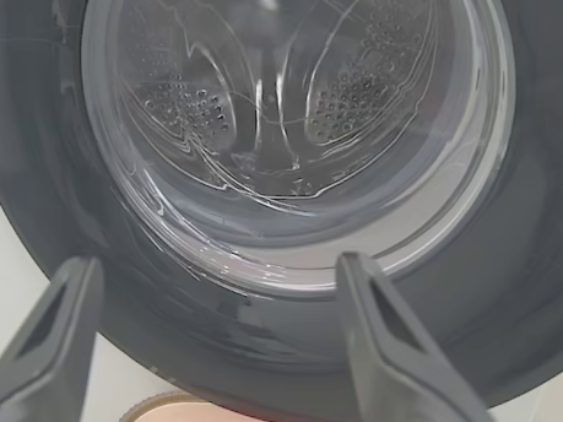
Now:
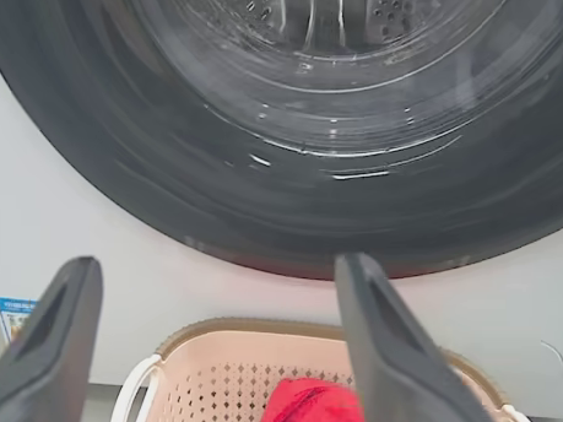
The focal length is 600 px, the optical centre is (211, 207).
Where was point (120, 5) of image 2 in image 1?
[93, 129]
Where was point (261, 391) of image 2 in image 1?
out of view
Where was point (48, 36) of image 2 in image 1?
[33, 153]
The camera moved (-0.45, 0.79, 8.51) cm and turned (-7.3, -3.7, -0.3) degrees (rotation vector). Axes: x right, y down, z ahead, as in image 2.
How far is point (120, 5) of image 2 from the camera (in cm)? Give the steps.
In image 1: (93, 129)
Lens distortion: small
Corrected for the turn = (93, 129) rotated by (7.3, 3.7, 0.3) degrees = (131, 50)
Shift in y = 50 − 5 = 45 px
Pixels from centre = 50 − 207 = -157 px
Depth = (focal length × move down − pixels from centre × move ahead) / shift = (600 × 0.79 − (-157) × 8.51) / 45 = (474 − (-1336.07)) / 45 = 1810.07 / 45 = 40.2 cm
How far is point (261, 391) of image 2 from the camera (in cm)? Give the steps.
In image 1: out of view, so can't triangulate
Depth ≈ 50.8 cm
